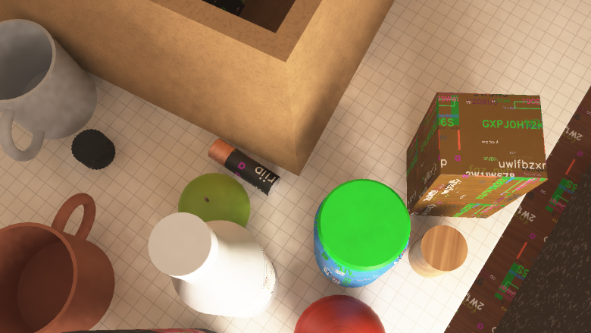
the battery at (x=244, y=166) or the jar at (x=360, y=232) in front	The jar
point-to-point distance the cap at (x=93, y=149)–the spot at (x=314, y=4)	287 mm
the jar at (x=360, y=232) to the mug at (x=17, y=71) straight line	382 mm
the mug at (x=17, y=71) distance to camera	503 mm
